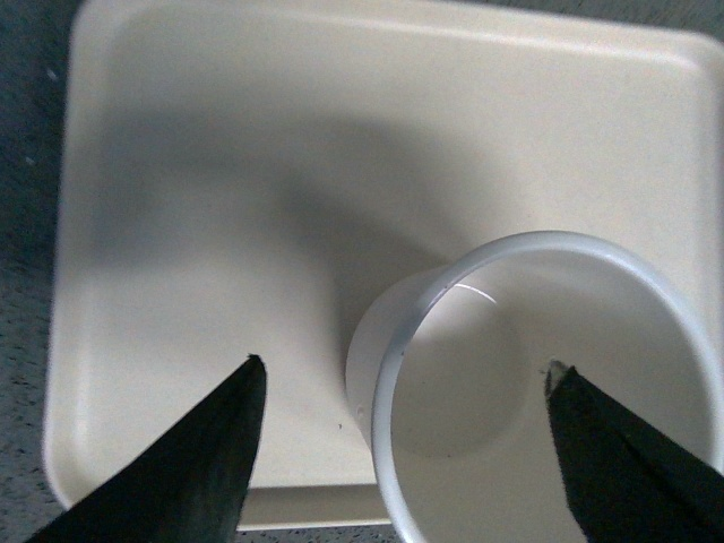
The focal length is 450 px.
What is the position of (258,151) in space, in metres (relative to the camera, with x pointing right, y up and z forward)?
(-0.041, 0.051, 0.182)

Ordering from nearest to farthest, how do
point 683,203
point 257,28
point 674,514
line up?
1. point 674,514
2. point 257,28
3. point 683,203

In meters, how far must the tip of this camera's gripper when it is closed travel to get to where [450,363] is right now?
0.088

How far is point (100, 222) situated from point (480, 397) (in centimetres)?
16.4

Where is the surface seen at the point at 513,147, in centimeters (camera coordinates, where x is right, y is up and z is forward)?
(6.7, 5.7, 19.8)

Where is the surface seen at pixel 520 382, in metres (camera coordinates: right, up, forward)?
(0.066, -0.043, 0.187)

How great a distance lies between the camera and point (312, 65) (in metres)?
0.188

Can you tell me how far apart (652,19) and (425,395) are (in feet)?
0.683

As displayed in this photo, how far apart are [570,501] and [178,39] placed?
0.204 m

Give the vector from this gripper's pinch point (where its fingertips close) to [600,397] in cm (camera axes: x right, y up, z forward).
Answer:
(3.7, -0.2, -1.5)

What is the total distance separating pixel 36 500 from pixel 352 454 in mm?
115

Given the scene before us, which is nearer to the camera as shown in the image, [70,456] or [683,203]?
[70,456]

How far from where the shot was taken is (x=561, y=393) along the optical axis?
9.5cm

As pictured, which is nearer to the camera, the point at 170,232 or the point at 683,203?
the point at 170,232

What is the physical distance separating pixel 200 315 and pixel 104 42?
0.113m

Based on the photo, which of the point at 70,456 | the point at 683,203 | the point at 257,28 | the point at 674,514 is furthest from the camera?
the point at 683,203

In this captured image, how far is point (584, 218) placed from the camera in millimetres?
201

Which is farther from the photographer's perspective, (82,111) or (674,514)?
(82,111)

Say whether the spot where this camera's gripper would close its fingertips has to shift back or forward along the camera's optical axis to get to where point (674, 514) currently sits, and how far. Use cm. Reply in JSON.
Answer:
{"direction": "back", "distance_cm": 3.7}

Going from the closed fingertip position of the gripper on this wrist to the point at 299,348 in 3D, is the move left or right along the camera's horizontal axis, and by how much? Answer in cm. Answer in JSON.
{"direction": "left", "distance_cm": 3.3}

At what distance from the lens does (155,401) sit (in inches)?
6.63

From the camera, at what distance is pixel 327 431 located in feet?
0.579

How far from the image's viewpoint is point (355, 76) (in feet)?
0.624

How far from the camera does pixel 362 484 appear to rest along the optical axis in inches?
6.94

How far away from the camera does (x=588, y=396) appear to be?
8.7 cm

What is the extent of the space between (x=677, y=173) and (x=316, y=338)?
0.605 ft

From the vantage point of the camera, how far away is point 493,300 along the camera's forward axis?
0.621 feet
